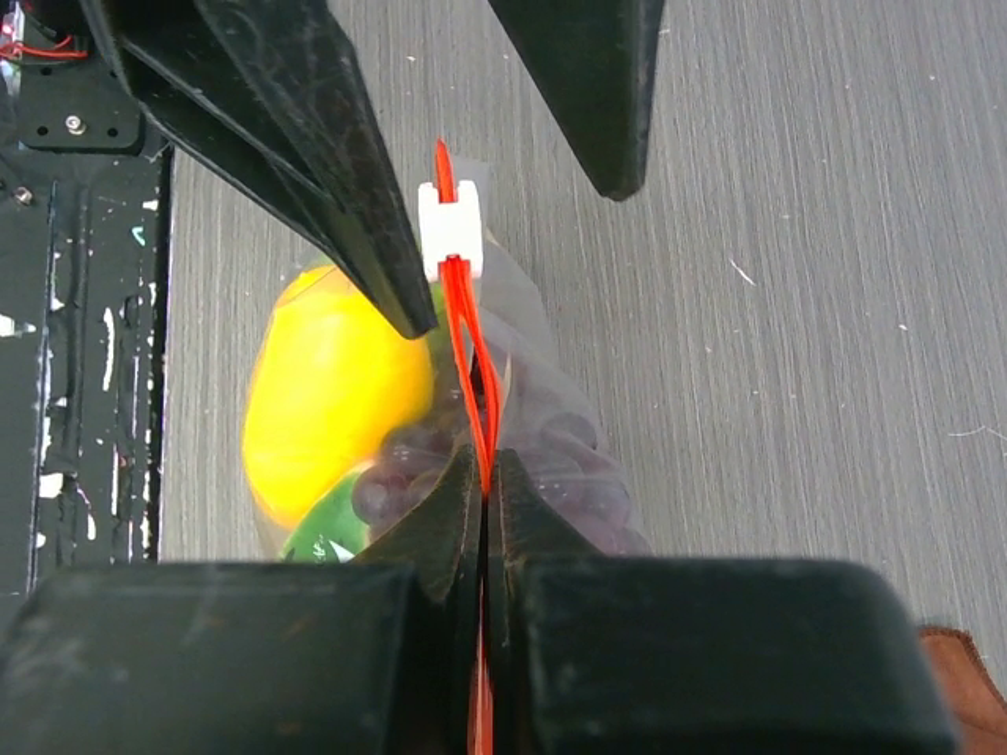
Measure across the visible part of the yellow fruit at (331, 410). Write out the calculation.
Actual span ≈ 5.7 cm
Edge pixels: (266, 335), (370, 456)
Span in pixels = sqrt((370 - 266)^2 + (456 - 335)^2) = 160 px
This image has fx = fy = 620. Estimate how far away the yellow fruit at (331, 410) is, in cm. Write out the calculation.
Distance = focal length * actual span / span in pixels = 620 * 5.7 / 160 = 22.1 cm
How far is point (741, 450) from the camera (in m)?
0.402
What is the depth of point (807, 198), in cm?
43.7
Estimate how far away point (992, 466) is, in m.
0.421
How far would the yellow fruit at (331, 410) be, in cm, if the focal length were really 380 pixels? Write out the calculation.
Distance = focal length * actual span / span in pixels = 380 * 5.7 / 160 = 13.5 cm
